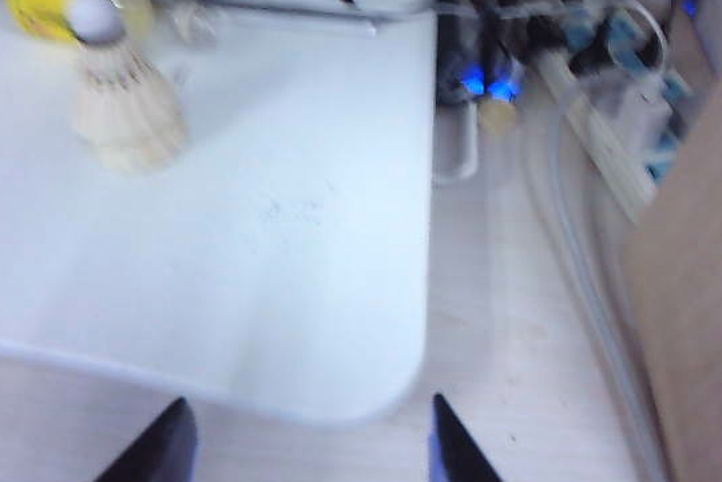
In the left-right direction, the shuttlecock at (x=127, y=114) is displaced from the claw by 14.6 cm left.
Measured along the approach axis, the fingertips are short of the shuttlecock at (x=127, y=114) by 26.6 cm.
